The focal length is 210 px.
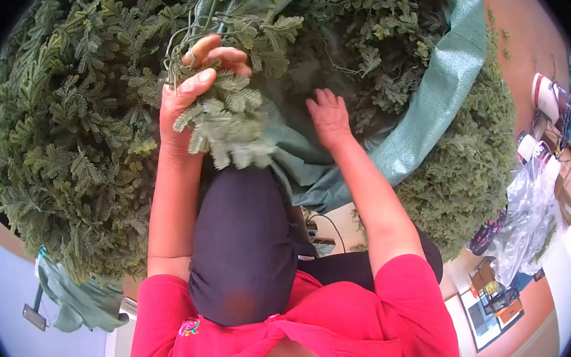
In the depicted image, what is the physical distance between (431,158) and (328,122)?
34.1cm

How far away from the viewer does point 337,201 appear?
0.49 metres

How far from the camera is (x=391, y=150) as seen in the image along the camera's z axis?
1.358ft

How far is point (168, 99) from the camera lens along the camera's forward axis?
177mm

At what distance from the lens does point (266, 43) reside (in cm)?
23.5

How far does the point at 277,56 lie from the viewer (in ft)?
0.82

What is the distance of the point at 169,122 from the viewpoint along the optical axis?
189 mm

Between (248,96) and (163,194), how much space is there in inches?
6.60

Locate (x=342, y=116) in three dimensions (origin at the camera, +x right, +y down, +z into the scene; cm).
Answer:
(12.1, -13.5, 41.8)

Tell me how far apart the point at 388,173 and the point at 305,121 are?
241 mm

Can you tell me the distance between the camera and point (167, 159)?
0.23 meters

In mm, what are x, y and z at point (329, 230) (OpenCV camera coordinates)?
(206, 241, 927)

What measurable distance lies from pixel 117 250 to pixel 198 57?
1.349ft

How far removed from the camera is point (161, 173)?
0.778ft

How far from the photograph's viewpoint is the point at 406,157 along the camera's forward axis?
0.38m

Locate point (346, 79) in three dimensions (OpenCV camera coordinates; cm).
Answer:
(15.5, -25.5, 47.4)
